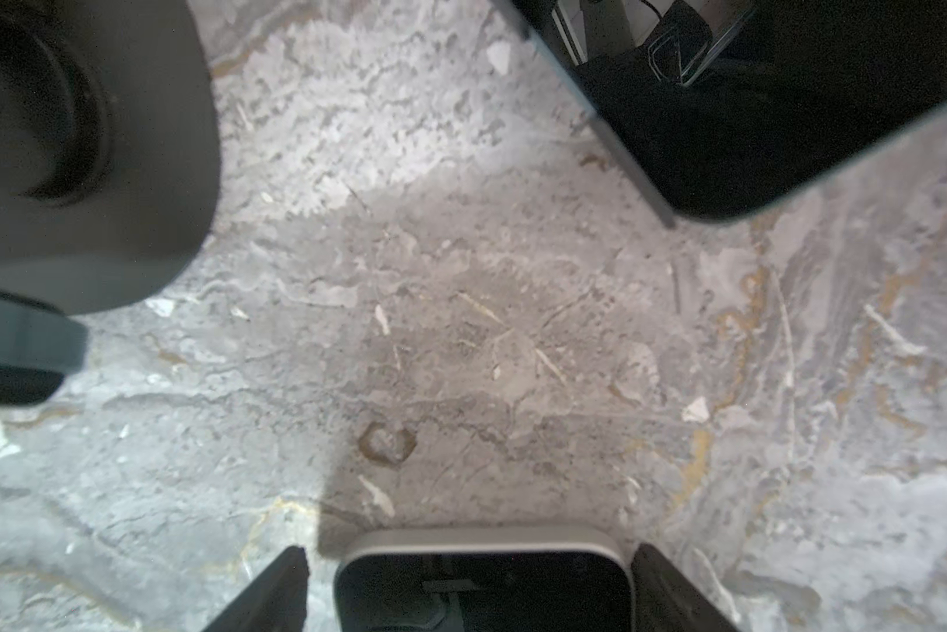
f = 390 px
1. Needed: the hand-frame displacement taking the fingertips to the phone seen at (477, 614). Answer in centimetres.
0.3 centimeters right; 0.8 centimeters down; 0.6 centimeters back
